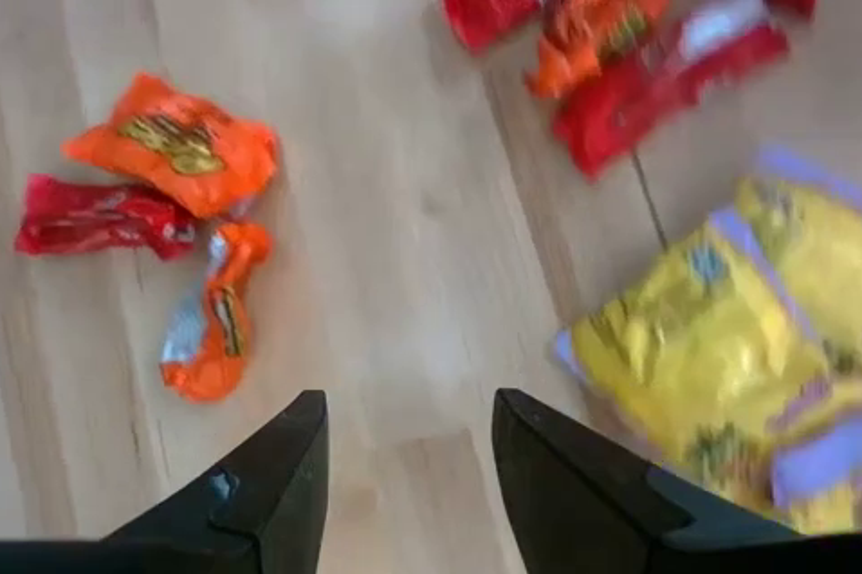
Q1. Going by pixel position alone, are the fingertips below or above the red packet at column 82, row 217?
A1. Below

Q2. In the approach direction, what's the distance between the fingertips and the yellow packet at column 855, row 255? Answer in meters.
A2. 0.086 meters

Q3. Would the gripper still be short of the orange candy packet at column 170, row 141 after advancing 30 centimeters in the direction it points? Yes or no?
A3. No

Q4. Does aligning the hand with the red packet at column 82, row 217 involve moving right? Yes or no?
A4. No

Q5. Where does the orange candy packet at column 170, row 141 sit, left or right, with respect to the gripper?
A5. Left

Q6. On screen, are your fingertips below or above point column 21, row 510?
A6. Above

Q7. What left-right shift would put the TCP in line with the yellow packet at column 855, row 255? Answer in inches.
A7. Right by 5.7 inches

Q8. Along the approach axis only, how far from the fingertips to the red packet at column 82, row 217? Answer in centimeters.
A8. 15.3 centimeters

